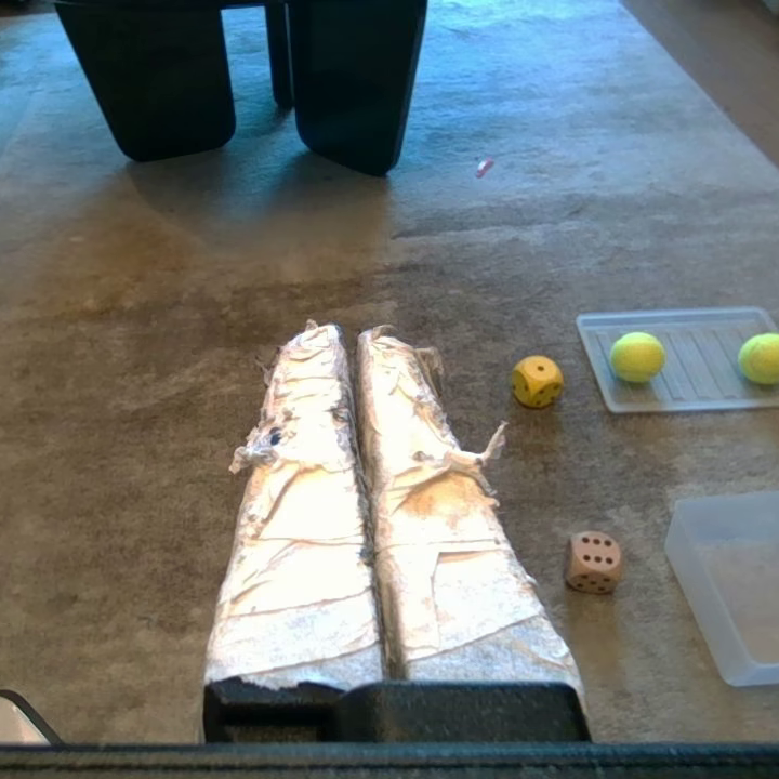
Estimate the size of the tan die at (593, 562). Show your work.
Physical size: about 6.7 cm
Edge pixels: (593, 531), (593, 594)
Size in the image = 594 - 531 = 63 px
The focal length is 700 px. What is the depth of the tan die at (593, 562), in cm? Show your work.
Distance from the camera = focal length * physical size / size in the image = 700 * 6.7 / 63 = 74.4 cm
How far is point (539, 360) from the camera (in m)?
0.91
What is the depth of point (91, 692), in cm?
72.1
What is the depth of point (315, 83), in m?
1.30
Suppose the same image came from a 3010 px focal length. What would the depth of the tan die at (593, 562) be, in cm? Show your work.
Distance from the camera = focal length * physical size / size in the image = 3010 * 6.7 / 63 = 320.1 cm
